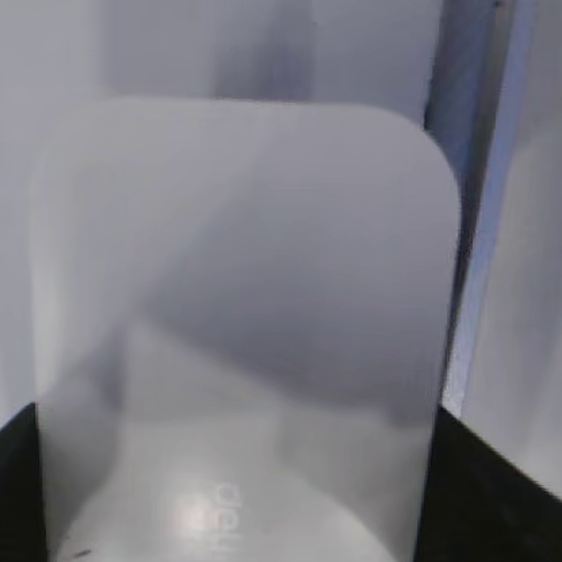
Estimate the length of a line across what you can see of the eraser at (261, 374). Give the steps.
True size: about 5.9 cm
Endpoints: (41, 374), (439, 374)
Apparent size = 439 - 41 = 398 px
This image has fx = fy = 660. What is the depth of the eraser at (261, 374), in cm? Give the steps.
Distance = focal length * true size / apparent size = 660 * 5.9 / 398 = 9.8 cm
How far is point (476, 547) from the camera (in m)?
0.086
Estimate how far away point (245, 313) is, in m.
0.096
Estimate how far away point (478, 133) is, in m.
0.149
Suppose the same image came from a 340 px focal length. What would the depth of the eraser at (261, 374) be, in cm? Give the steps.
Distance = focal length * true size / apparent size = 340 * 5.9 / 398 = 5.0 cm
